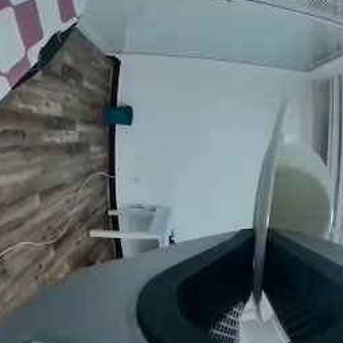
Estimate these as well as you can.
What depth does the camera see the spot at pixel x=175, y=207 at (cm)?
approximately 248.7 cm
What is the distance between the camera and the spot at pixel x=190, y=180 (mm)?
approximately 2394 mm
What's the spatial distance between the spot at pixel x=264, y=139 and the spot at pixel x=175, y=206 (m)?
approximately 1.306 m
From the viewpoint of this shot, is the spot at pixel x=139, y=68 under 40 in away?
nope
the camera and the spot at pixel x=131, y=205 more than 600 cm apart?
nope
